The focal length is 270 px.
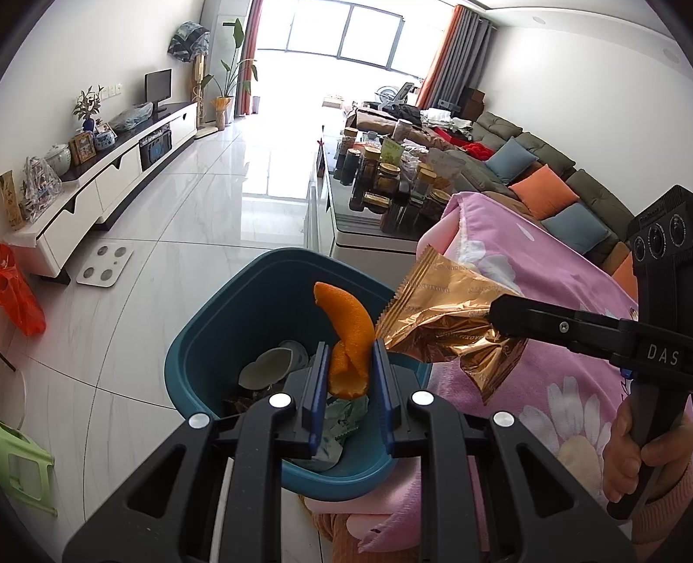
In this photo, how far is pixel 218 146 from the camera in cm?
189.9

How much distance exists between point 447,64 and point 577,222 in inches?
98.03

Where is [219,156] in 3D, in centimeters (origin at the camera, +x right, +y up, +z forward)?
(-99.1, 96.5, 174.8)

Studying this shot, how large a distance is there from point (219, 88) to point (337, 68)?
7.044ft

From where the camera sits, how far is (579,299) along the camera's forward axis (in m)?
0.226

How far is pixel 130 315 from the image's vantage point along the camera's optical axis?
0.745 meters

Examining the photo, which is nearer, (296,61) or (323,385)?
(323,385)

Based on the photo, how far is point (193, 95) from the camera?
179.4 cm

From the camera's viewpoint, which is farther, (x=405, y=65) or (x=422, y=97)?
(x=405, y=65)

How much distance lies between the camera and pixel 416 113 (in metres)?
2.232

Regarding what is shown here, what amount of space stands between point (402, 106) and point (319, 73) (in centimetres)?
198.8

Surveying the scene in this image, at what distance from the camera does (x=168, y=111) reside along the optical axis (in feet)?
4.596

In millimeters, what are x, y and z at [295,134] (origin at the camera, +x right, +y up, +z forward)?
(-525, 1503, 2413)

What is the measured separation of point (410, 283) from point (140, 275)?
3.779 ft

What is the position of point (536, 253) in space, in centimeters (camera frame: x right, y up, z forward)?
(23.7, 3.4, 27.2)

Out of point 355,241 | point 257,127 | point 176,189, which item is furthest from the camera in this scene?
point 257,127

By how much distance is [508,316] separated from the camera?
0.102m

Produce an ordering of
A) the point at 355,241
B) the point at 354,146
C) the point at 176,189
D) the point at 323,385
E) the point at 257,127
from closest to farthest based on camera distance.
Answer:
the point at 323,385
the point at 355,241
the point at 354,146
the point at 176,189
the point at 257,127

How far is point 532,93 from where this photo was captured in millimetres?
1603

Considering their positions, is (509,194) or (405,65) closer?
(509,194)

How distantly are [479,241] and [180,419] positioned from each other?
827mm

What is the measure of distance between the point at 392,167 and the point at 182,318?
0.938 metres

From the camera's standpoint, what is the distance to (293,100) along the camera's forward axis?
3478mm
